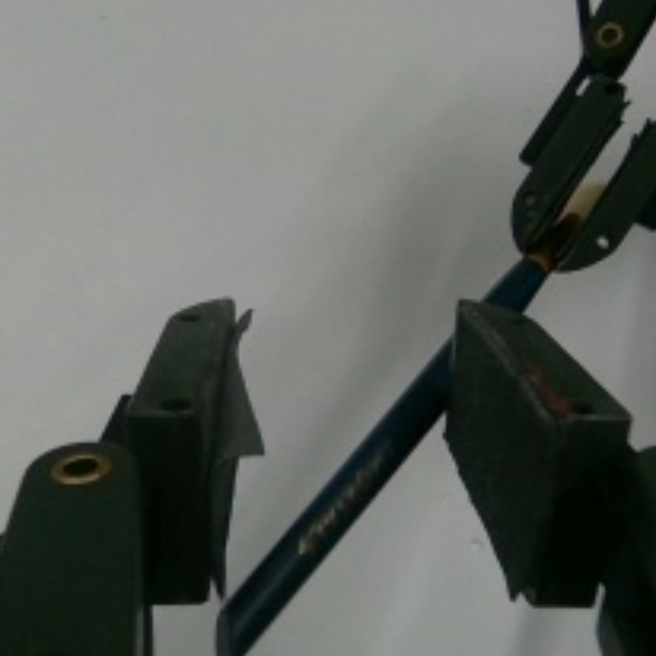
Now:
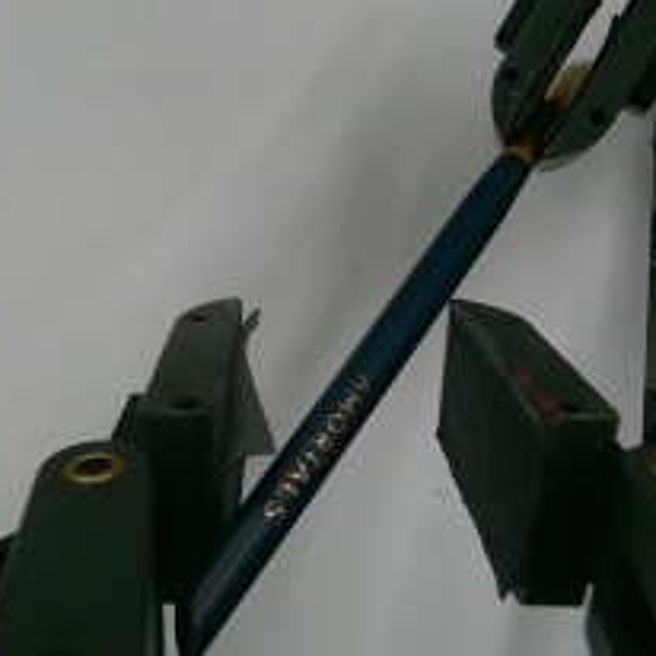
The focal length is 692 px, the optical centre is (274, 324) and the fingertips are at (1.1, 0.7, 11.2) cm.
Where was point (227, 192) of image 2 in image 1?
[272, 234]
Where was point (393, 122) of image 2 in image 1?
[440, 174]
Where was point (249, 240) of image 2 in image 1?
[291, 282]
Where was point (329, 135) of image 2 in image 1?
[376, 183]
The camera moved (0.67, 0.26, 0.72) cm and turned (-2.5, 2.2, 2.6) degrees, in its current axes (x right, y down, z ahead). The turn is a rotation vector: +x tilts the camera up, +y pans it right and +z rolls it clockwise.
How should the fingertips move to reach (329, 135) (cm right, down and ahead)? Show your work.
In image 1: (376, 183)
Lens distortion: small
Without the rotation = (376, 183) rotated by (2.5, -2.2, -2.6) degrees = (343, 148)
Parallax in x = 343 - 329 = 14 px
Pixels from centre = 343 - 274 = 69 px
Depth = (focal length * move right - pixels from centre * move ahead) / parallax = (692 * 0.67 - 69 * 0.72) / 14 = (463.64 - 49.68) / 14 = 413.96 / 14 = 29.6 cm
Right of the camera = (x - centre x) * depth / focal length = (329 - 274) * 29.6 / 692 = 2.4 cm
Down from the camera = (y - centre y) * depth / focal length = (135 - 324) * 29.6 / 692 = -8.1 cm
From the fingertips = (right, down, depth) - fingertips = (2.4, -8.1, 29.6) - (1.1, 0.7, 11.2) = (1.3, -8.8, 18.4) cm
If I closed now, would that point be between the fingertips? no
